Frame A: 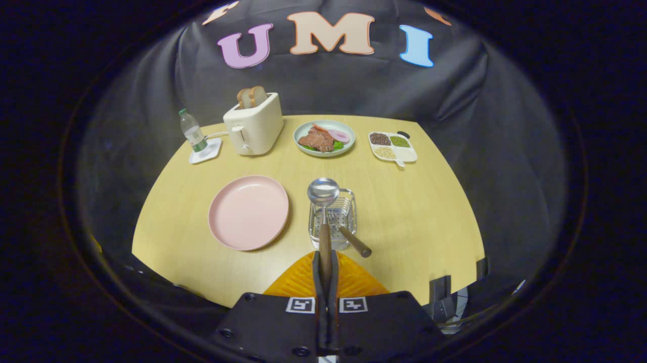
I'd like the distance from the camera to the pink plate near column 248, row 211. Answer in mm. 359 millimetres
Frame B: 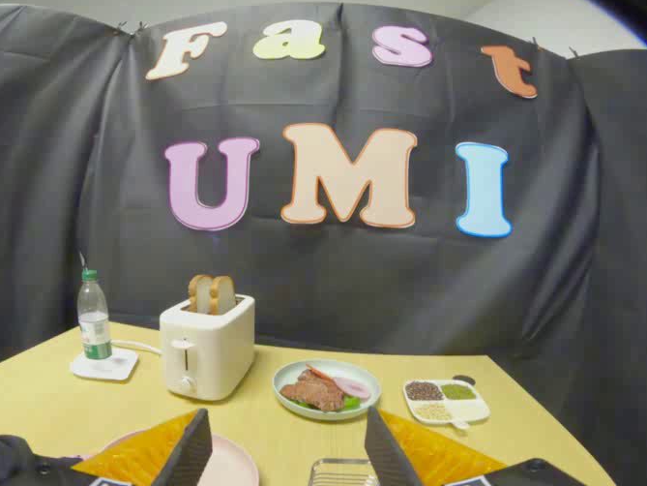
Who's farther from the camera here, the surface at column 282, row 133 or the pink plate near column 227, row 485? the surface at column 282, row 133
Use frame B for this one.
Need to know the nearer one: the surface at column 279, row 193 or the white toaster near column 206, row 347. the white toaster near column 206, row 347
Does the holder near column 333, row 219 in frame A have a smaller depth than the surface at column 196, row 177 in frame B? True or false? true
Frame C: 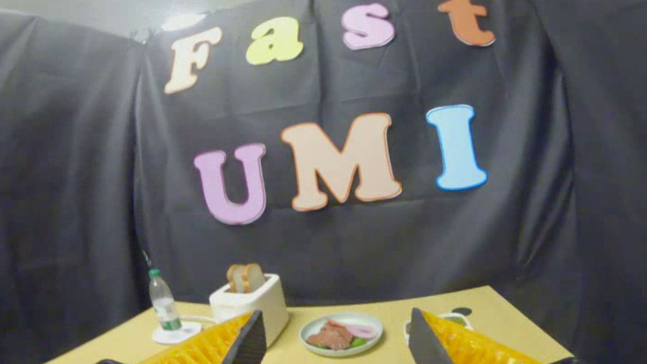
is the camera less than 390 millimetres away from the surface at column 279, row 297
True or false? false
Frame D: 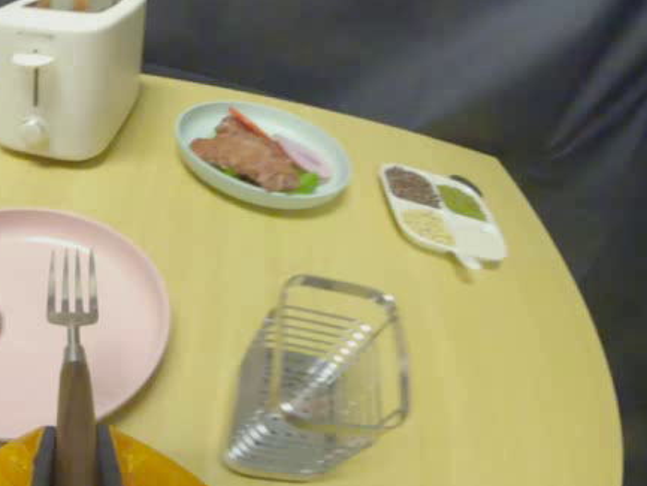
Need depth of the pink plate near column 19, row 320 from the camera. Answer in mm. 286 millimetres
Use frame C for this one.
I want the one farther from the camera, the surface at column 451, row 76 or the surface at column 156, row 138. the surface at column 156, row 138
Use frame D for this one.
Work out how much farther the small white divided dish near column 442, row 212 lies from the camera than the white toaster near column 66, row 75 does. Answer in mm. 215 millimetres
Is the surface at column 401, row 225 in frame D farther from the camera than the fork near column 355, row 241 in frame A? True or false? true
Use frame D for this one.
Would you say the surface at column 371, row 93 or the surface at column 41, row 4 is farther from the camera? the surface at column 371, row 93
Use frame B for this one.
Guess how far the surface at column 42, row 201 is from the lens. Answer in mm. 711 millimetres
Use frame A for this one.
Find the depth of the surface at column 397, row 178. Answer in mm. 442 millimetres
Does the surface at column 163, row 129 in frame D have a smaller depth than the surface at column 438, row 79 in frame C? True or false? true
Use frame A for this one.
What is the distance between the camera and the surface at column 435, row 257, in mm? 287 millimetres
